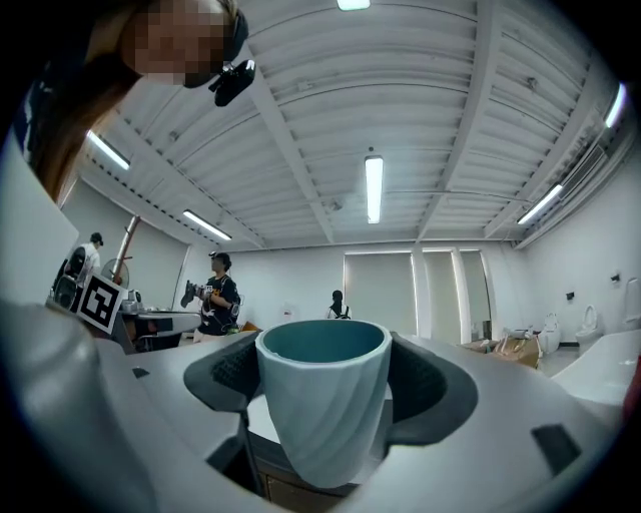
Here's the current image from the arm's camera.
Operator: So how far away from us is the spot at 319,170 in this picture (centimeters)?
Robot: 216
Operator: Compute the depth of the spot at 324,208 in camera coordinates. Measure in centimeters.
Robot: 303
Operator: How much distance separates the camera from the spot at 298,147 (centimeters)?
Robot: 181
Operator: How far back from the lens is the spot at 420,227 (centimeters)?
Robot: 316
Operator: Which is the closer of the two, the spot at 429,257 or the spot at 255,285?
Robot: spot at 429,257
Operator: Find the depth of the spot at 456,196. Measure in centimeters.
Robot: 220
